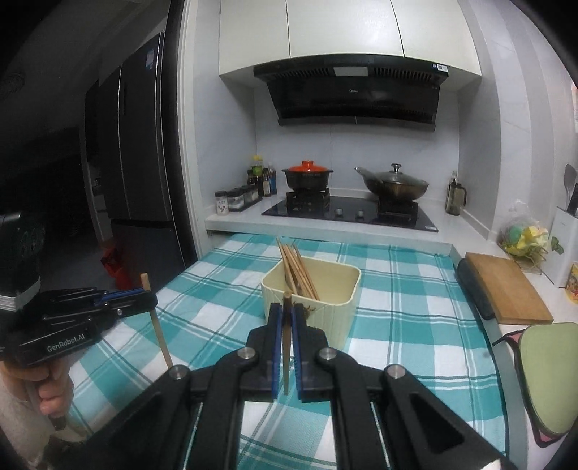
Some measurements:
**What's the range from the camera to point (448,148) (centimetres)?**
Measured from the camera, point (448,148) is 89.6 centimetres away.

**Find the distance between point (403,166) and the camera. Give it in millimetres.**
The distance from the camera to point (403,166) is 1058 millimetres.

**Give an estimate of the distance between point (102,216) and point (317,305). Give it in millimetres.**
The real-world distance between point (102,216) and point (317,305) is approximately 2668 millimetres.

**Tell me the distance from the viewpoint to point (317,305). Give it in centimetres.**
Seen from the camera, point (317,305) lies at a depth of 32.6 centimetres.

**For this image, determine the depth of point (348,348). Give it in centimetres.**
In this image, the depth of point (348,348) is roughly 37.5 centimetres.

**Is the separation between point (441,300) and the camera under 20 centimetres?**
Nope.

